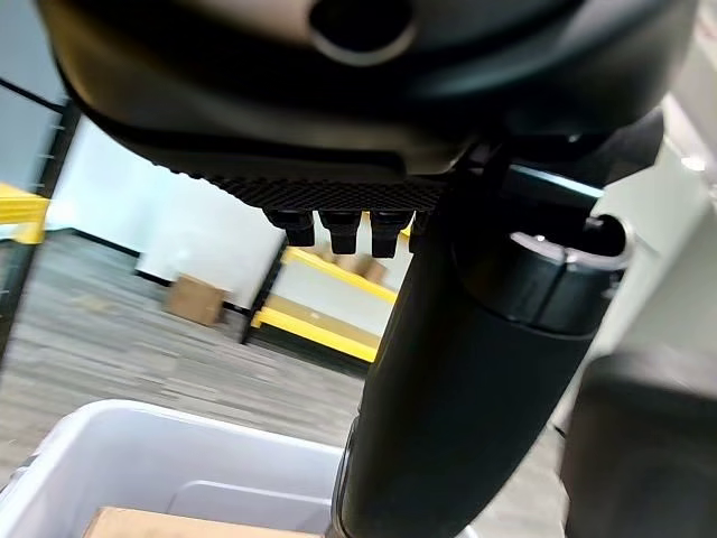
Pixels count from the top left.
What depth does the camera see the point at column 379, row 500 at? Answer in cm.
9.2 cm.
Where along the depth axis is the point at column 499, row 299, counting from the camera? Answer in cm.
6.1 cm.
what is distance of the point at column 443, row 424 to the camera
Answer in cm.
7.4 cm.
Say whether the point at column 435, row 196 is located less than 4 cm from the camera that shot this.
No.
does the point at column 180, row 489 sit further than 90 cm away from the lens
No.
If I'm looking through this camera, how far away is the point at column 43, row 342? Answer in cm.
99.2 cm.
